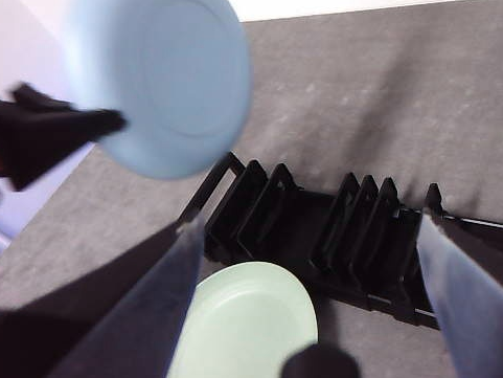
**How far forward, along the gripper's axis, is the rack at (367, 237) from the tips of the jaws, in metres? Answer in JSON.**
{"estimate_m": 0.258}

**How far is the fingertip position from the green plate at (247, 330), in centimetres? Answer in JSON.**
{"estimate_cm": 42.9}

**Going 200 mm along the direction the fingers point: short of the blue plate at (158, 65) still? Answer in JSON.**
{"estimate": true}

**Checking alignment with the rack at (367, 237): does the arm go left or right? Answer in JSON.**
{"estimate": "right"}

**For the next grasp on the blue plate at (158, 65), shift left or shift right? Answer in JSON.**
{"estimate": "left"}

